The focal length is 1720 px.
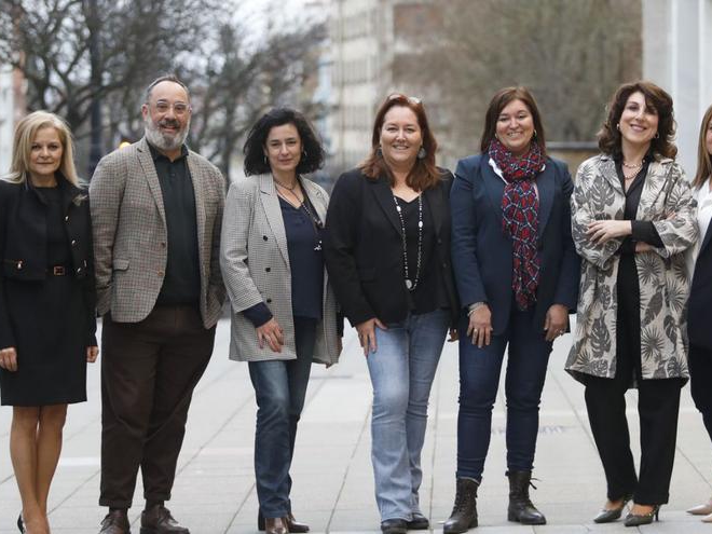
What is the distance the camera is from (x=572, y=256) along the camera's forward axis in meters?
7.32

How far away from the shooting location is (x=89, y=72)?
29504 mm

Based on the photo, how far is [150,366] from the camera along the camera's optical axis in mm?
7519

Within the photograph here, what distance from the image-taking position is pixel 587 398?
7.42 m

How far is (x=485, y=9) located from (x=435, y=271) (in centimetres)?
4095

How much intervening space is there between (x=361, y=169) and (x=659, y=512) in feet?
6.64

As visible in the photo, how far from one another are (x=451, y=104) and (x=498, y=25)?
8540 mm

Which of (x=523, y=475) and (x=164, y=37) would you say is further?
(x=164, y=37)

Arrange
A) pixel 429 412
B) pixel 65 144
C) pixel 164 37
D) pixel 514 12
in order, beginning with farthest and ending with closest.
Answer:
pixel 514 12 > pixel 164 37 > pixel 429 412 > pixel 65 144

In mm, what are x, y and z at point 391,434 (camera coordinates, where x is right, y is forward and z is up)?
(150, 7366, -716)

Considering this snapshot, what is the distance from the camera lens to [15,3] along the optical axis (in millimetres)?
27254

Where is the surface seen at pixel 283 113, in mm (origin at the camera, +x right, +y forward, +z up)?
(-319, 7555, 672)

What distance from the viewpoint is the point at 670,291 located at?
23.7 feet

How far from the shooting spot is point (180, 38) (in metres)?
29.8

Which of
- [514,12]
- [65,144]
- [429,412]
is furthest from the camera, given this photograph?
[514,12]

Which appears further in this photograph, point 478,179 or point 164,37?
point 164,37

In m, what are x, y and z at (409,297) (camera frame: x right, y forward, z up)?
(0.23, 7.31, -0.13)

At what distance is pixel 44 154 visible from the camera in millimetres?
7199

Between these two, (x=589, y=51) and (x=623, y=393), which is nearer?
(x=623, y=393)

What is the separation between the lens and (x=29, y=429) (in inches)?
290

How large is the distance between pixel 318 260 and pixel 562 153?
27529 millimetres

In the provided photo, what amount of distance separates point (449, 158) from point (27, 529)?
71847 mm

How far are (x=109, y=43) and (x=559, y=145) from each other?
32.3 ft
